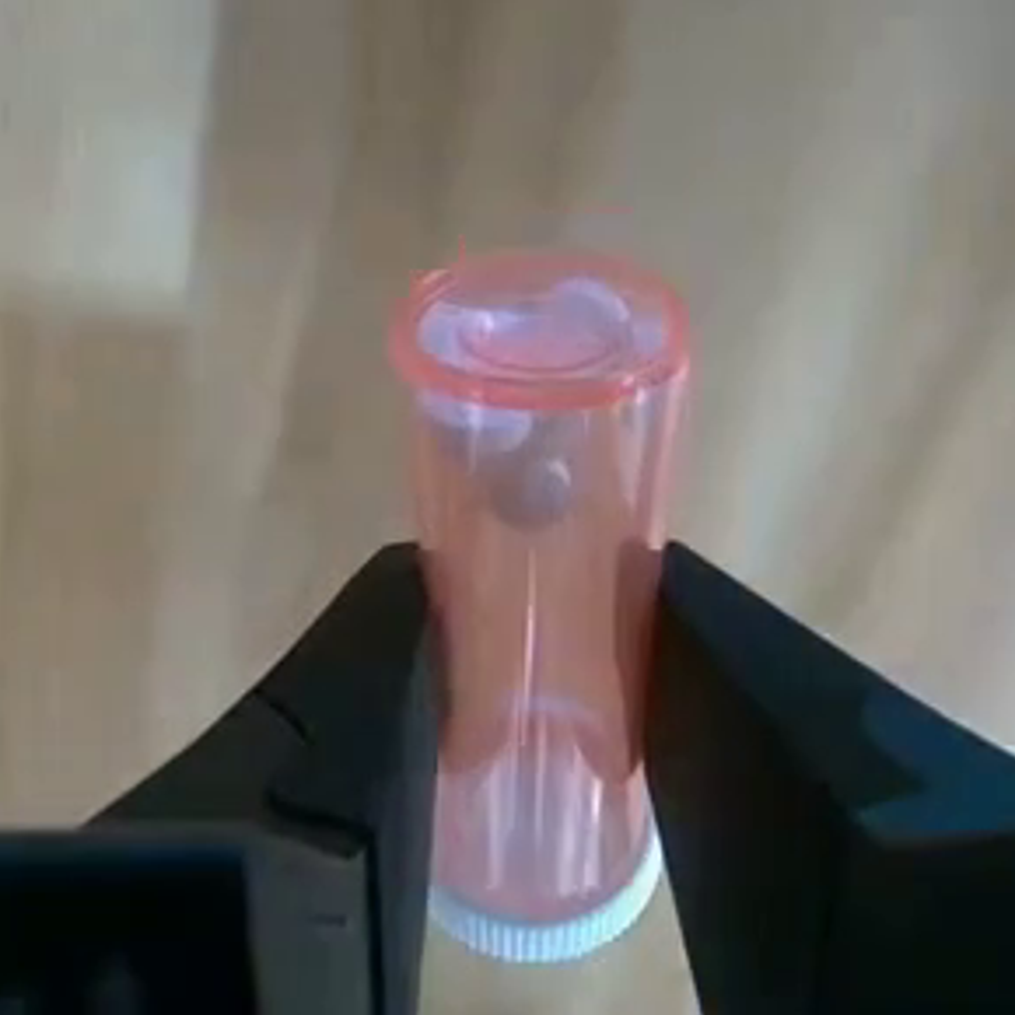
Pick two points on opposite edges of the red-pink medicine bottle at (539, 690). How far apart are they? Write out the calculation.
True size ≈ 6.8 cm
Endpoints: (539, 257), (539, 960)
Apparent size = 960 − 257 = 703 px
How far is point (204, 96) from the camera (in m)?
0.149
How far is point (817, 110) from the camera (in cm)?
15.8
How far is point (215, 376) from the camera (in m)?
0.167
